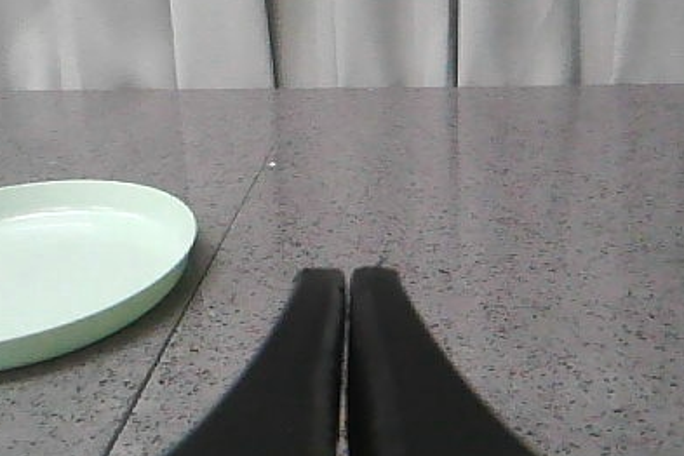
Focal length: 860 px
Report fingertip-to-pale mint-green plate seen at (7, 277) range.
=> 37.7 cm
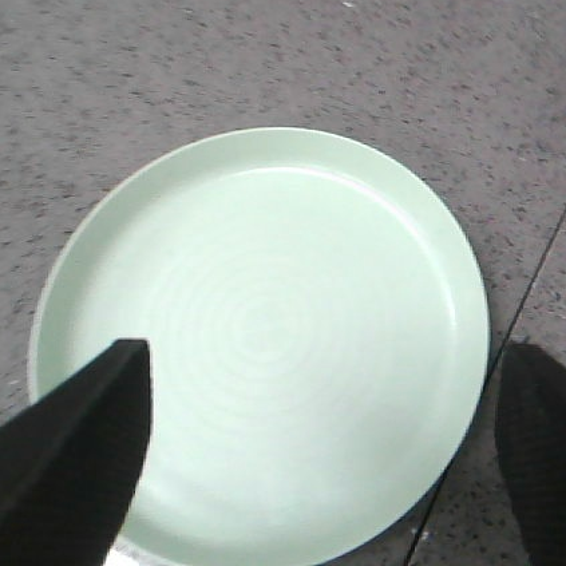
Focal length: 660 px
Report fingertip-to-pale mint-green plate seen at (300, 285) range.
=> 18.3 cm
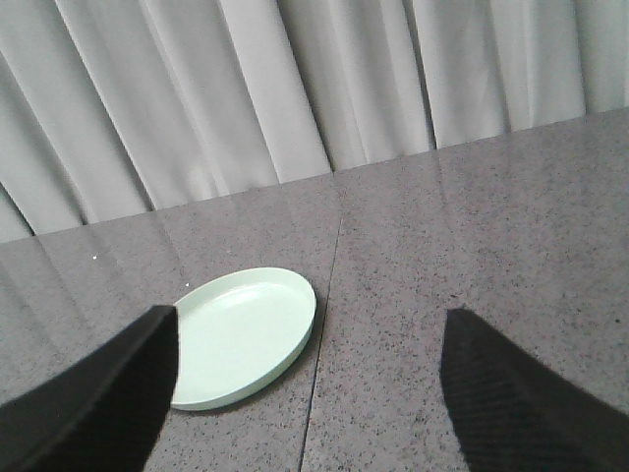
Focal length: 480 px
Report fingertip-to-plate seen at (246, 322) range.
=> 39.8 cm
